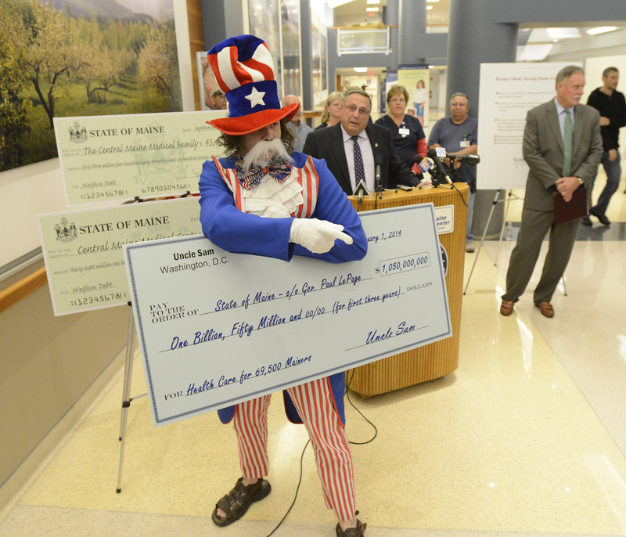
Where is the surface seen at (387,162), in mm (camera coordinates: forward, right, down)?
(3182, 478, -678)

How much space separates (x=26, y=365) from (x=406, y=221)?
1900 millimetres

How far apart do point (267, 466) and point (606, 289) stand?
355cm

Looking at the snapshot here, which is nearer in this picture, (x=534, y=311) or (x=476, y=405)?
(x=476, y=405)

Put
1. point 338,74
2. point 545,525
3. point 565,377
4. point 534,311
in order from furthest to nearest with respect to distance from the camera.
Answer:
point 338,74
point 534,311
point 565,377
point 545,525

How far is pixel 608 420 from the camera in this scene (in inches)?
103

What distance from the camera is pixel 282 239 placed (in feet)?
4.51

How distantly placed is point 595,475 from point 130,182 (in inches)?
98.7

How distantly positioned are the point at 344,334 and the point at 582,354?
235cm

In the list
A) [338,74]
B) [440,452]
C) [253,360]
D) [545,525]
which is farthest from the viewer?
[338,74]

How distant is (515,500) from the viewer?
210 centimetres

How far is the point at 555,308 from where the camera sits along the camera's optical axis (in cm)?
399

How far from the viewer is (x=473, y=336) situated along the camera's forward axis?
361 cm

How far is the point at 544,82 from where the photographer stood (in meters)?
4.10

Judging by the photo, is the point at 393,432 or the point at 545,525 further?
the point at 393,432

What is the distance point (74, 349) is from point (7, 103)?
1352 mm

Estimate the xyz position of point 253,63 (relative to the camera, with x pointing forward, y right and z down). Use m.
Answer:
(1.48, -0.18, -0.61)

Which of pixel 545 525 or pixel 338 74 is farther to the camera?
pixel 338 74

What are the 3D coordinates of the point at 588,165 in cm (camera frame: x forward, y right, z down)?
(348, 192, -72)

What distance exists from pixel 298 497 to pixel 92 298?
1.24 metres

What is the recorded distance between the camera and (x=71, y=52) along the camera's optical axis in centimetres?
267

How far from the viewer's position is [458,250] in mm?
2795

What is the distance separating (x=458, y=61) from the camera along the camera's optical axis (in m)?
5.73
